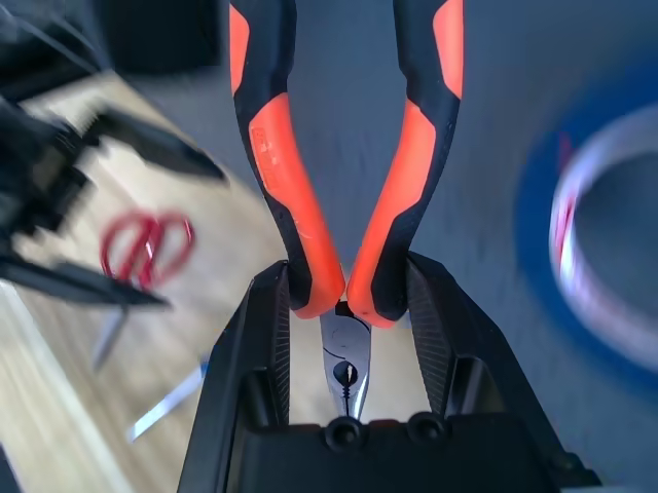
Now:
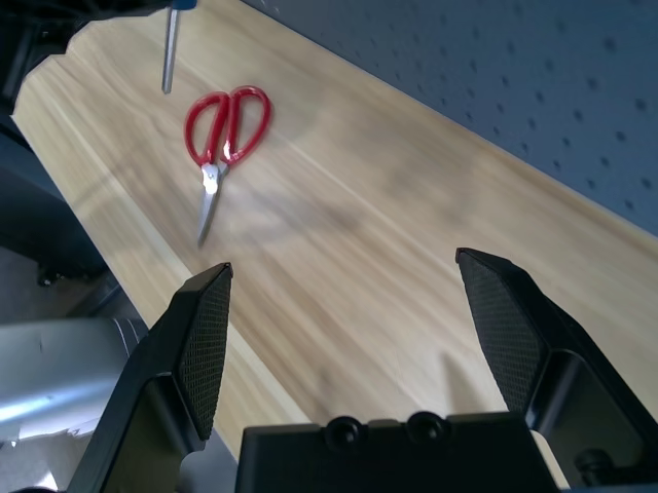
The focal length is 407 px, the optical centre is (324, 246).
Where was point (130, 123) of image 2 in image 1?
hidden
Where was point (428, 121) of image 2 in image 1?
hidden
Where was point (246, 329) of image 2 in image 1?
[133, 470]
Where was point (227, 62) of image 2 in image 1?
[158, 185]
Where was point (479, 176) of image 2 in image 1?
hidden
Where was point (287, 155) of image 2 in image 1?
[204, 287]
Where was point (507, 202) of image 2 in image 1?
[393, 362]
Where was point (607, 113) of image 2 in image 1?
hidden
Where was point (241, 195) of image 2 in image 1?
[150, 320]
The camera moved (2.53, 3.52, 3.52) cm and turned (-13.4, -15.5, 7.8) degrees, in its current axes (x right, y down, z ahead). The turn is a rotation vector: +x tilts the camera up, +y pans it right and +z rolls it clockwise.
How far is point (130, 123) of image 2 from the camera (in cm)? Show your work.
Same point in image 1: hidden, so can't triangulate
Depth by eye ≈ 42.0 cm
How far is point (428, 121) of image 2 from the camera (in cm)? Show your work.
Same point in image 1: hidden, so can't triangulate
Depth by eye ≈ 32.8 cm
